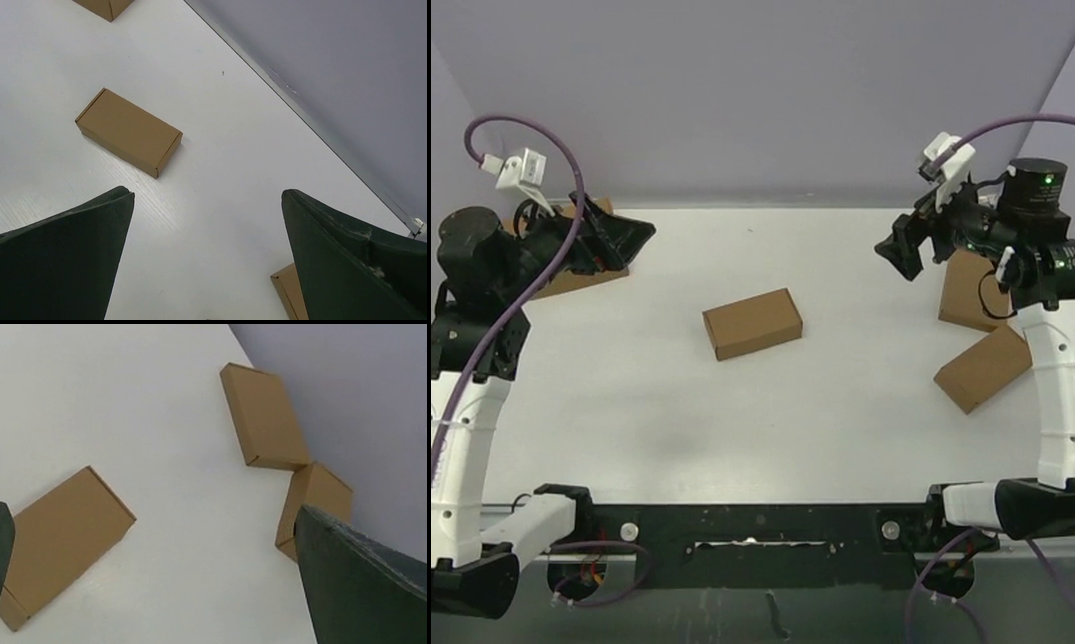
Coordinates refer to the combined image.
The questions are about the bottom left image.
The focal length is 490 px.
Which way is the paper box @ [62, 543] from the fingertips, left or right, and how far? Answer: left 11.1 cm
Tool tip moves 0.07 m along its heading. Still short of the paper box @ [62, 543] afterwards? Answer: yes
